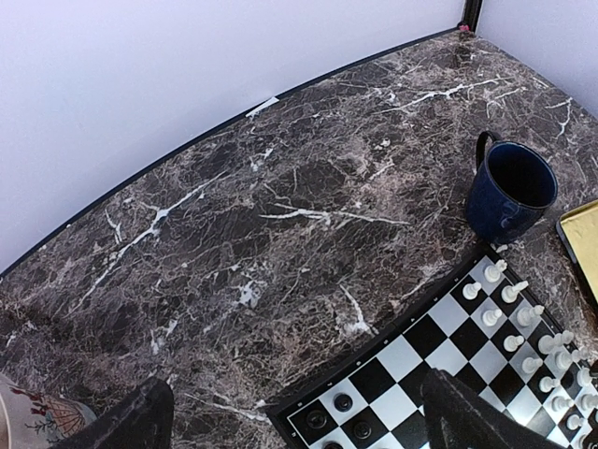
Question: how far is the spot at 66,348 from the spot at 325,166 in real life
Answer: Around 15.9 inches, point to point.

Question: Can you tell how far the spot at 68,400 is from the camera?
Answer: The depth is 9.8 inches.

Question: Need to know if the spot at 205,252 is further from the camera than the spot at 547,68. Return a boolean.
Answer: false

Question: Is the spot at 325,166 more distant from the camera than 30 inches? Return a boolean.
Answer: false

Question: The spot at 526,66 vs the spot at 233,324: is the first one farther from the camera? Return a boolean.
Answer: true

Question: How far off is the spot at 66,348 from whoever took this picture?
Answer: Maybe 12.2 inches.

Question: how far is the spot at 205,252 from the spot at 526,66 in real life
Answer: About 28.0 inches, straight-line.

Question: How long would a straight line from the spot at 233,324 to the spot at 68,400 be?
Answer: Best guess: 8.1 inches.

